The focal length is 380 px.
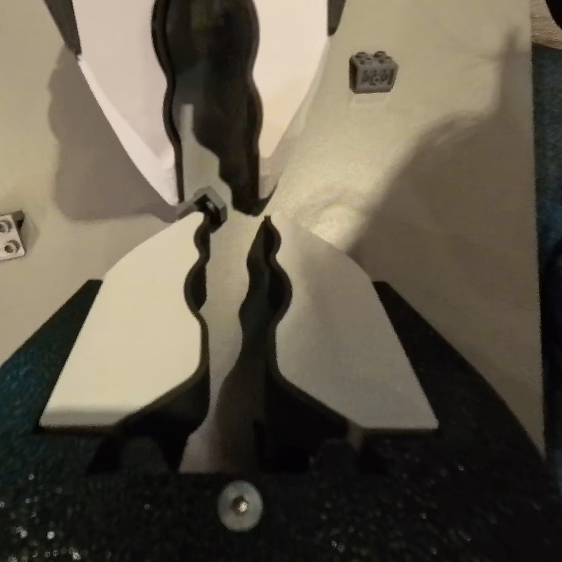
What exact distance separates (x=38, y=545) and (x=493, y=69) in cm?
21.5

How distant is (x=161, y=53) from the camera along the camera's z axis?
10.2 cm

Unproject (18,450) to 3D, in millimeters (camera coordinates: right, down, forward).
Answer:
(-42, 26, 58)

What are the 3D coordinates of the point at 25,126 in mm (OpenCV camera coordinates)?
(-108, -65, 141)

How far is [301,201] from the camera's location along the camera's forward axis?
149 mm

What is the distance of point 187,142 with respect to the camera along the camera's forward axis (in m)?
0.148

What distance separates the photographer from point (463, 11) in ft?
0.570

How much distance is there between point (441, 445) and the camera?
0.067 metres

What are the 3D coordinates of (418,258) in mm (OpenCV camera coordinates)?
(51, -10, 151)

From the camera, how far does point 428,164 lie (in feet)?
0.519

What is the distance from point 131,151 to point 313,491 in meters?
0.108

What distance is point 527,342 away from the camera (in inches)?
5.89

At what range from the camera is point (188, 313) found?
0.276 feet

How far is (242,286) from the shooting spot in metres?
0.141
